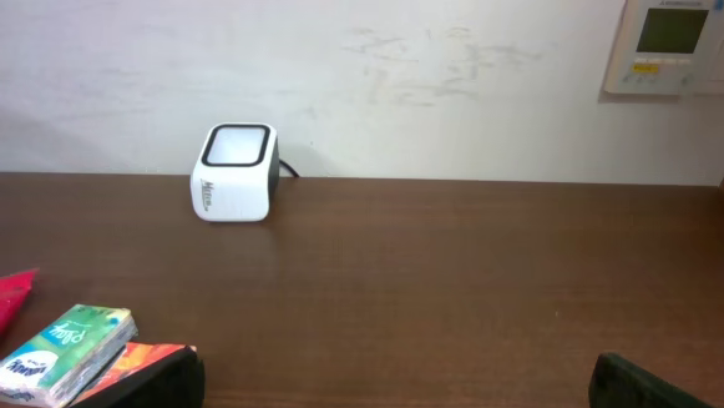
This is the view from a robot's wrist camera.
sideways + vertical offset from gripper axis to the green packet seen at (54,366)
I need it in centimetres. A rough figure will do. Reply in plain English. To line the gripper up with the green packet seen at (54,366) in its own frame, it should move 22cm to the left and 12cm down.
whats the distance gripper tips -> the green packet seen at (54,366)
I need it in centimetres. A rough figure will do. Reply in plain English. That's about 29cm.
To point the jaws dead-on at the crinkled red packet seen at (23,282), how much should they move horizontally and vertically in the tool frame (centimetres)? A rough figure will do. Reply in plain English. The in-plane displacement from the gripper axis to the crinkled red packet seen at (23,282) amounts to 32cm to the left and 12cm down.
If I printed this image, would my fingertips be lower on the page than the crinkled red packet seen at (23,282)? Yes.
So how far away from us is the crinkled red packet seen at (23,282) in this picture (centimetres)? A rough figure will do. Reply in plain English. It's 34cm away.
